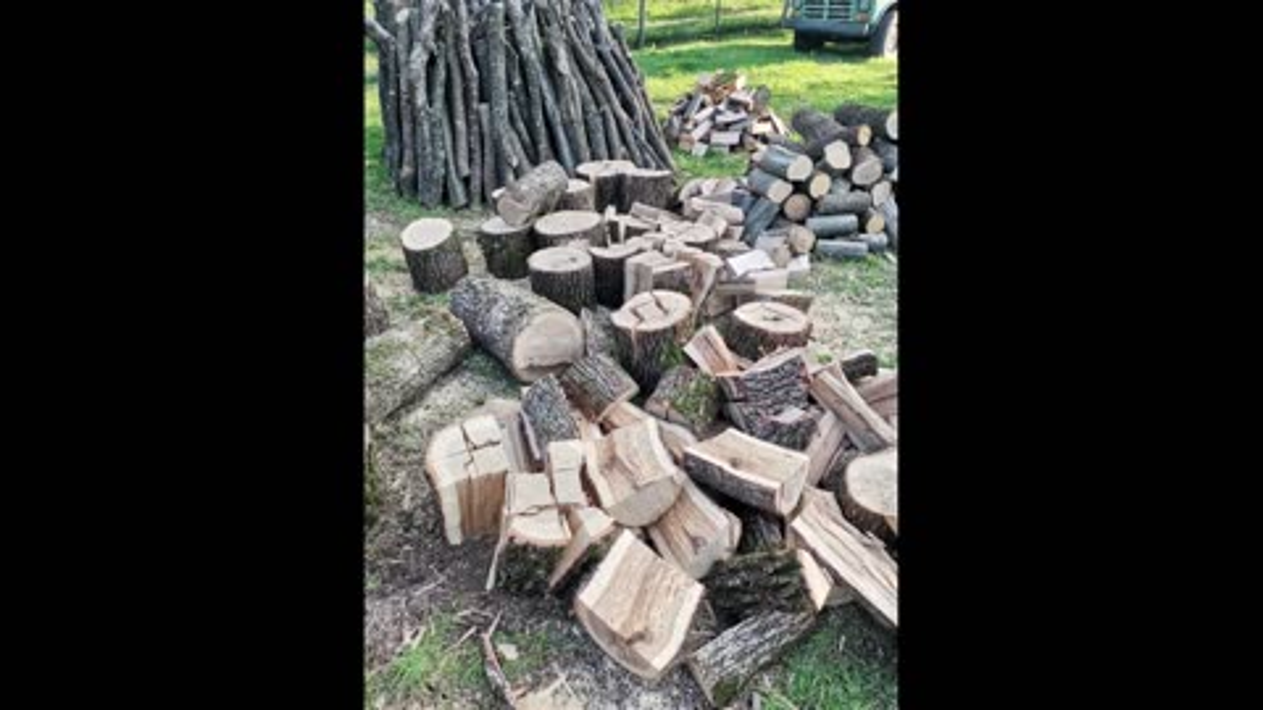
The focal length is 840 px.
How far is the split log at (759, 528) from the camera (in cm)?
290.6
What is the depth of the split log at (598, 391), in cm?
356.2
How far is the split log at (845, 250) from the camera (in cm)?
582.4
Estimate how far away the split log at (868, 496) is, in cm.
308.8
